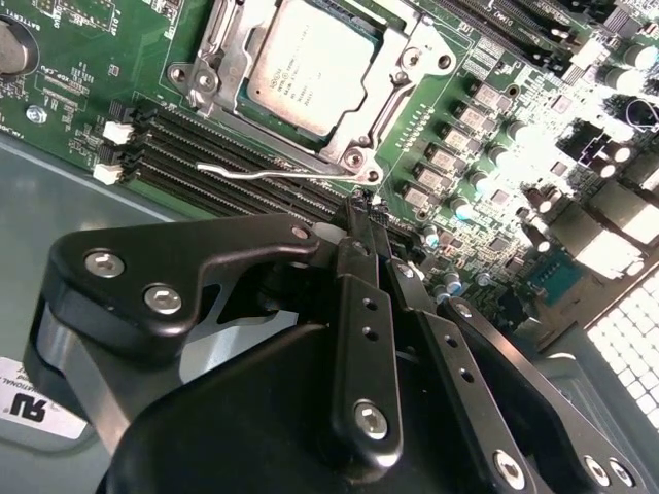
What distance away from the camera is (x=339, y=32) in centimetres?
15.3

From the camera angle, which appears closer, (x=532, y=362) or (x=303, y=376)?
(x=303, y=376)

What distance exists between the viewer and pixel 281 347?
3.14 inches

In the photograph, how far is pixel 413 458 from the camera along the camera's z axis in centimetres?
6.8

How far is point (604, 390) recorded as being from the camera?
0.545 feet

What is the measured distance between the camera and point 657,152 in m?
0.172

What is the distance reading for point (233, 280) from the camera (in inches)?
3.74

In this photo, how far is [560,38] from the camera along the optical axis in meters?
0.150

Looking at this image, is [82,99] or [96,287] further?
[82,99]

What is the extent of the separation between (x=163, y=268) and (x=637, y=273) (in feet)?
0.628

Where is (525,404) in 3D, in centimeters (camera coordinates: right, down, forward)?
(4.6, 3.7, 9.3)

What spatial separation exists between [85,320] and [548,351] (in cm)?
20.3

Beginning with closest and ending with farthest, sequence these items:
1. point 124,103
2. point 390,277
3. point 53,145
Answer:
point 390,277 < point 124,103 < point 53,145

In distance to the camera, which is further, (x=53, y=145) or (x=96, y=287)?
(x=53, y=145)

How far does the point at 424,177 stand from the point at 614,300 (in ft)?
0.328

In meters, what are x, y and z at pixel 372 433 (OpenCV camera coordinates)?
(0.007, 0.029, 0.062)

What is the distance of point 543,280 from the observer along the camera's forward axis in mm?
211

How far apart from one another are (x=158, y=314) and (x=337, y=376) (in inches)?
1.26

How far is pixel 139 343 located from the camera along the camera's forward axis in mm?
67

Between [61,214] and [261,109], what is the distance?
9.4cm

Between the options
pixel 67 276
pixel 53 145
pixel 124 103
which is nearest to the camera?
pixel 67 276

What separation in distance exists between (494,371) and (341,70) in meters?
0.122

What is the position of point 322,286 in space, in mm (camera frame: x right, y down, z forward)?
(-1, 11, 110)
